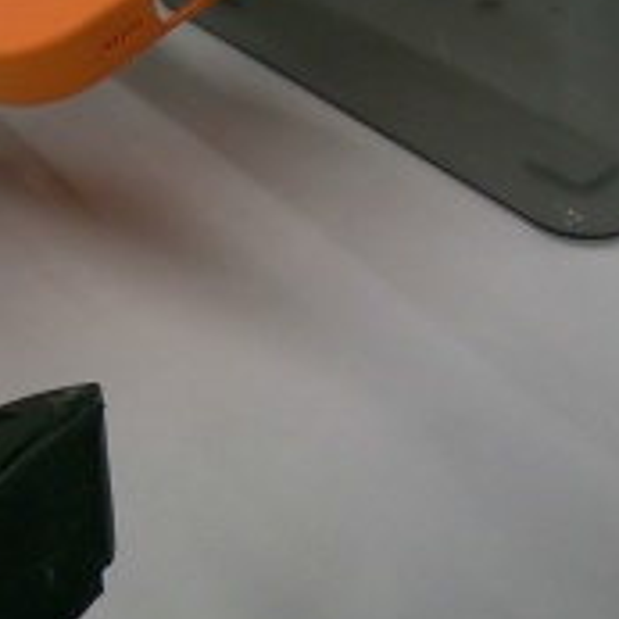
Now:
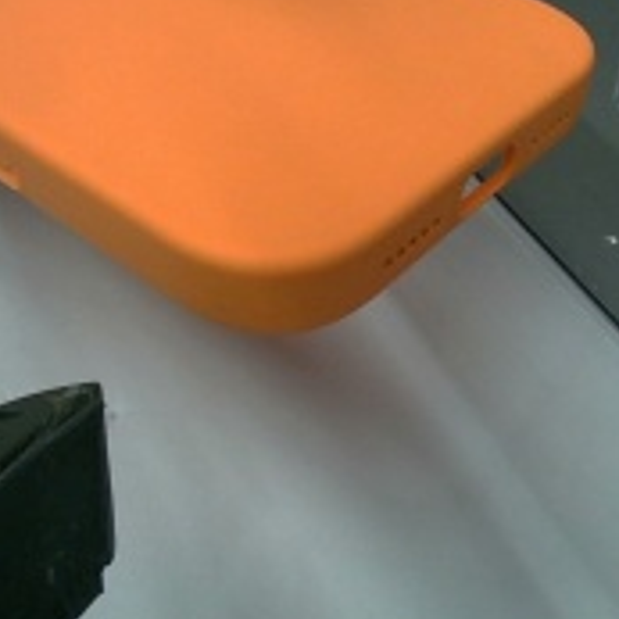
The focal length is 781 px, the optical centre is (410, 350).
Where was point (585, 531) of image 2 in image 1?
[386, 267]
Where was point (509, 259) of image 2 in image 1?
[321, 126]
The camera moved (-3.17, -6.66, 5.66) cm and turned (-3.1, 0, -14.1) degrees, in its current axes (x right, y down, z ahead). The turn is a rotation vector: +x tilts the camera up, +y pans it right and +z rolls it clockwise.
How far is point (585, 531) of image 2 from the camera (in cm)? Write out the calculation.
Match in image 1: (386, 267)
Lens distortion: small
Without the rotation = (386, 267) rotated by (3.1, 0, 14.1) degrees = (412, 221)
Disparity in y = 221 - 531 = -310 px
Pixels from centre = 221 - 350 = -129 px
Depth = (focal length * move down - pixels from centre * move ahead) / disparity = (781 * (-6.66) - (-129) * 5.66) / (-310) = (-5201.46 - (-730.14)) / (-310) = -4471.32 / (-310) = 14.4 cm
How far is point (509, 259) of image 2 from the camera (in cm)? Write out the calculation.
Match in image 1: (321, 126)
Lens distortion: small
Without the rotation = (321, 126) rotated by (3.1, 0, 14.1) degrees = (383, 65)
Disparity in y = 65 - 259 = -194 px
Pixels from centre = 65 - 350 = -285 px
Depth = (focal length * move down - pixels from centre * move ahead) / disparity = (781 * (-6.66) - (-285) * 5.66) / (-194) = (-5201.46 - (-1613.1)) / (-194) = -3588.36 / (-194) = 18.5 cm
